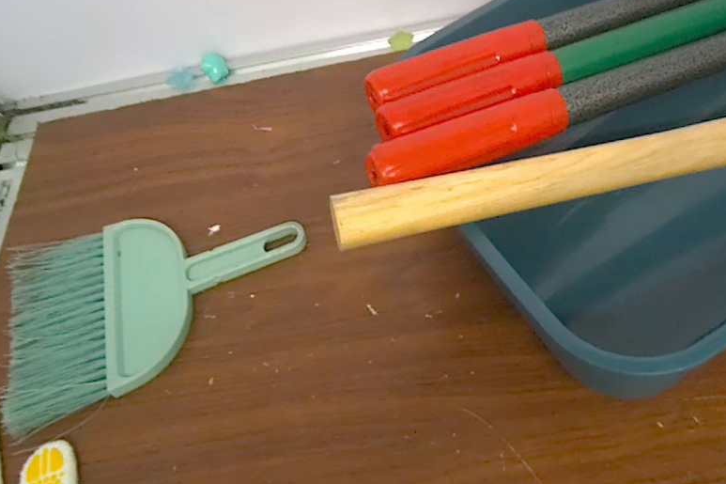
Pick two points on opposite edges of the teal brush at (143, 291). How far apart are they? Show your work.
Real size ≈ 18.8 cm
Edge pixels: (11, 347), (299, 226)
Size in pixels = sqrt((299 - 11)^2 + (347 - 226)^2) = 312 px
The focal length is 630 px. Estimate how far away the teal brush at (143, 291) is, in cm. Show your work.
Depth = focal length * real size / size in pixels = 630 * 18.8 / 312 = 38.0 cm
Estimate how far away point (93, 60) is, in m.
0.52
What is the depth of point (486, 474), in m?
0.32
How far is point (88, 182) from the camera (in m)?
0.47
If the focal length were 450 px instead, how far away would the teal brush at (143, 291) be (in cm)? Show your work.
Depth = focal length * real size / size in pixels = 450 * 18.8 / 312 = 27.1 cm
